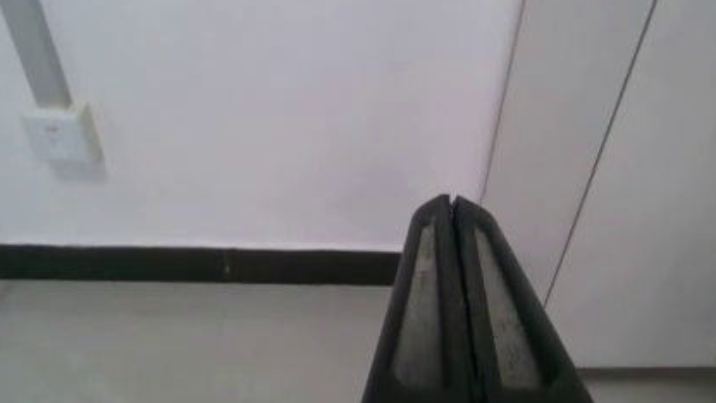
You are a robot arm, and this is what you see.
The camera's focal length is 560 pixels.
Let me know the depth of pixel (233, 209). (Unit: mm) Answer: 866 mm
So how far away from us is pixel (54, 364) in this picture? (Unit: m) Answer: 0.818 m
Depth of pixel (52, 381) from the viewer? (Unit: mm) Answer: 798 mm
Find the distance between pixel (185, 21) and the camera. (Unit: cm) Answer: 70.9 cm
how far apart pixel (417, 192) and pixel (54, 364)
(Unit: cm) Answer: 58.9 cm
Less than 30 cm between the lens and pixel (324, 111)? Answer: no
